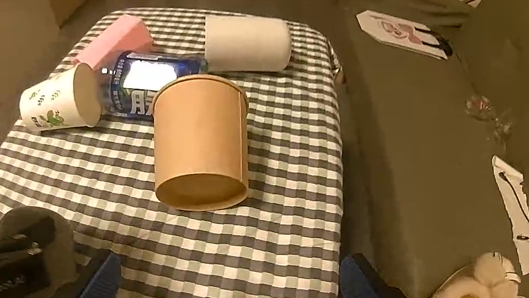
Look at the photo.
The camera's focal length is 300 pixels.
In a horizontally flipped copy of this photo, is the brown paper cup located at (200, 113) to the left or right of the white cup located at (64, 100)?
Left
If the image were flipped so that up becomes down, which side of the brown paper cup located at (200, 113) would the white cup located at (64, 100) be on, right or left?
Left
